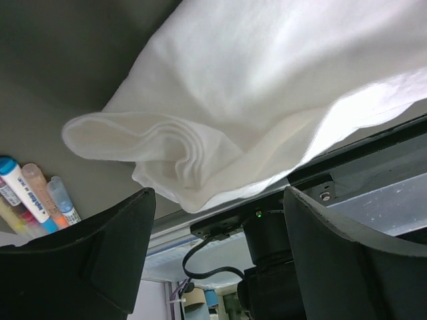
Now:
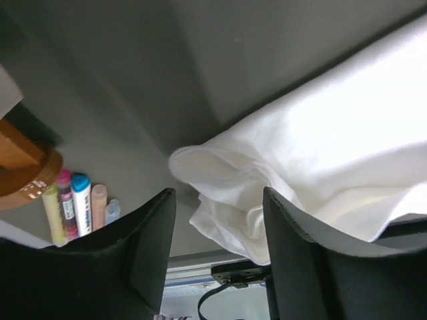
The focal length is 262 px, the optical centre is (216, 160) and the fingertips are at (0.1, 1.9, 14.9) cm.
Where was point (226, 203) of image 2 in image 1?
[154, 159]
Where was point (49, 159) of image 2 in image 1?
out of view
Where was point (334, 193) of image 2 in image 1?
[270, 122]
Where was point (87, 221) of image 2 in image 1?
[37, 204]
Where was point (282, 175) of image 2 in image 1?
[202, 117]
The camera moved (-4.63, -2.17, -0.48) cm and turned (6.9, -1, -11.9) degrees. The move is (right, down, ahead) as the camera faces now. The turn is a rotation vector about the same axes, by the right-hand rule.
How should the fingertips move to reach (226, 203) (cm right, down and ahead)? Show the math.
Match in image 1: (154, 159)
Lens distortion: small
With the camera's turn undone = (154, 159) rotated by (-6.9, 1, 11.9) degrees = (157, 178)
Parallax in x = 157 − 226 = -69 px
Pixels from centre = 157 − 216 = -59 px
Depth = (focal length × move right − pixels from centre × move ahead) / parallax = (262 × (-4.63) − (-59) × (-0.48)) / (-69) = (-1213.06 − 28.32) / (-69) = -1241.38 / (-69) = 18.0 cm
Right of the camera = (x − centre x) × depth / focal length = (226 − 216) × 18.0 / 262 = 0.7 cm
Down from the camera = (y − centre y) × depth / focal length = (203 − 160) × 18.0 / 262 = 3.0 cm
Offset = (right, down, depth) − fingertips = (0.7, 3.0, 18.0) − (0.1, 1.9, 14.9) = (0.6, 1.1, 3.1) cm
Between the fingers? no
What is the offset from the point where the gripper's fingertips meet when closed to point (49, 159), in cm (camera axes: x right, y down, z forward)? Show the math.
Match in image 1: out of view, so can't triangulate
Depth ≈ 14.7 cm
Right of the camera ≈ -9.6 cm
Down from the camera ≈ 0.0 cm
Offset = (right, down, depth) − fingertips = (-9.6, 0.0, 14.7) − (0.1, 1.9, 14.9) = (-9.7, -1.9, -0.2) cm
Between the fingers? no
